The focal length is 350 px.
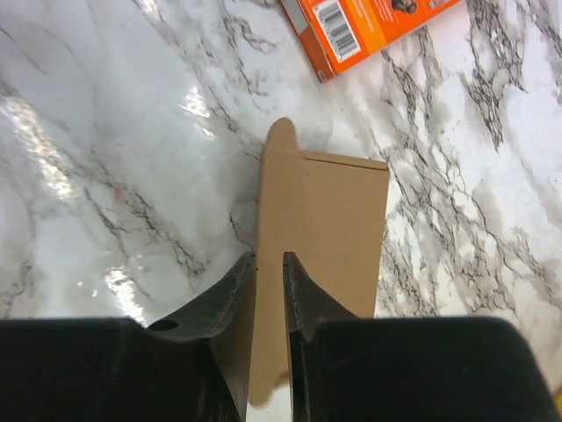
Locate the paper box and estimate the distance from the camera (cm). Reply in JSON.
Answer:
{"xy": [325, 229], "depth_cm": 21.6}

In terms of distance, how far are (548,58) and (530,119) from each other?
54 millimetres

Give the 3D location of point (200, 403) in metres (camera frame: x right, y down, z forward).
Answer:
(-0.015, 0.034, 0.061)

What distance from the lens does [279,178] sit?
201mm

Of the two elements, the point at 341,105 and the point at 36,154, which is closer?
the point at 36,154

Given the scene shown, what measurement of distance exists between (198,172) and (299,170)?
65 mm

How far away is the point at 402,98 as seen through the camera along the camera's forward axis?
25.7 centimetres

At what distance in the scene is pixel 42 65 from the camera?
18.6 cm

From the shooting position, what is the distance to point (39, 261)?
0.196 m

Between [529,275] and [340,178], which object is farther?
[529,275]

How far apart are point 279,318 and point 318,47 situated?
169 millimetres

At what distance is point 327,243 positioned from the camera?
0.717 ft

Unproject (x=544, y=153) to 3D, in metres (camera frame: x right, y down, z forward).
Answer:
(0.236, -0.054, 0.308)

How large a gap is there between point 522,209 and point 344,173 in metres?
0.199

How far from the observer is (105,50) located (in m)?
0.195

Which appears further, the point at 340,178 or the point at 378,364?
the point at 340,178

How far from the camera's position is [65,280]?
20.2cm

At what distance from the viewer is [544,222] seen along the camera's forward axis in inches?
12.50
